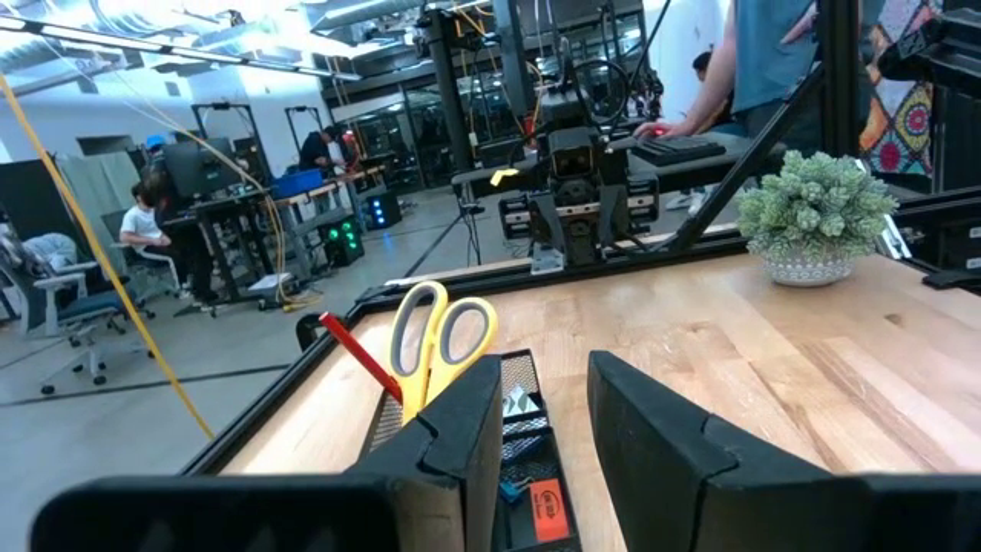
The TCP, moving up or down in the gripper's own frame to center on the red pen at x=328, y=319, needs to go 6.9 cm down.
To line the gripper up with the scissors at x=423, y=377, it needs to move 5.5 cm left.
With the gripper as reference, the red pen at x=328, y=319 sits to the left.
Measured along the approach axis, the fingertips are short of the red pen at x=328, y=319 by 17.8 cm.
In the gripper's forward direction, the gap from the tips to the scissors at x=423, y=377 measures 17.5 cm.
